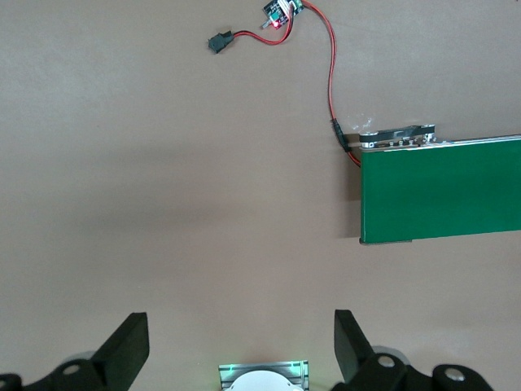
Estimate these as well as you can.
What is the depth gap between the gripper fingertips and the black connector at (217, 42), along the approach direction only?

12.8 inches

does the gripper need to shift left to line up with the black connector at (217, 42)

Yep

As seen by the hand camera, should the hand move up or down to line up on the black connector at (217, 42)?

Up

